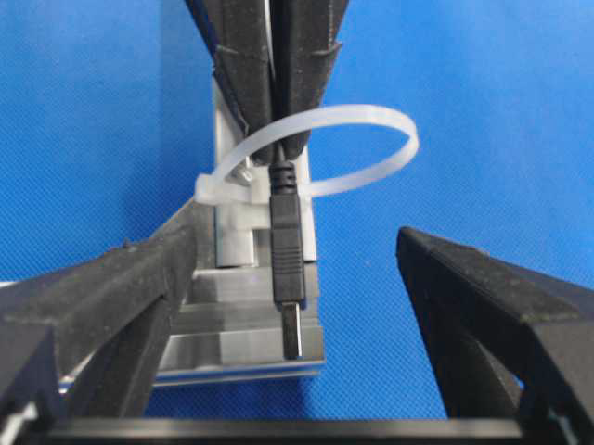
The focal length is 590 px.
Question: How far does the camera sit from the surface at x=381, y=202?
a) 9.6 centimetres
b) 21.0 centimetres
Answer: b)

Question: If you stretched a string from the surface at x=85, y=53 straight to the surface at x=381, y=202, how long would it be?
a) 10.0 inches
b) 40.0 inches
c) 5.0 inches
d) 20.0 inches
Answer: c)

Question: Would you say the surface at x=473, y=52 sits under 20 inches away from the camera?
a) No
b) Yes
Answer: b)

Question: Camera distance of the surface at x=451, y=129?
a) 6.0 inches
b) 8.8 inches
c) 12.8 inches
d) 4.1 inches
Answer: b)

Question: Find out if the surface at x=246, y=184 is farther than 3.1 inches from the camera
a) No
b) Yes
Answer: b)

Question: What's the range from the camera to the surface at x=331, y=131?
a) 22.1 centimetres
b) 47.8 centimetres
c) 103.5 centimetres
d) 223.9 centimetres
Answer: a)

